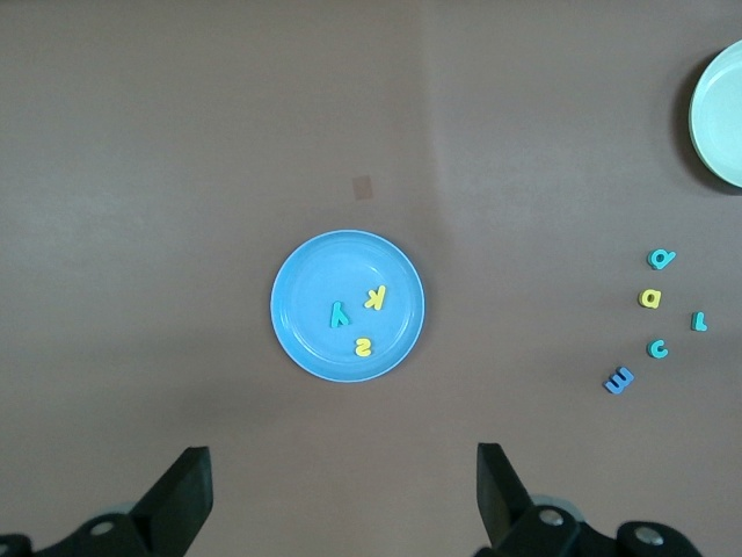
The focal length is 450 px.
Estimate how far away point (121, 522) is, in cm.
10.5
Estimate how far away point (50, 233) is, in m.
0.585
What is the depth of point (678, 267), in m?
0.614
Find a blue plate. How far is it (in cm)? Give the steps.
Position in the image: (346, 327)
Endpoints: (270, 305), (423, 305)
Size in the image = 423 - 270 = 153 px
Real size ≈ 19.8 cm
Depth = focal length × real size / size in the image = 450 × 19.8 / 153 = 58.2 cm
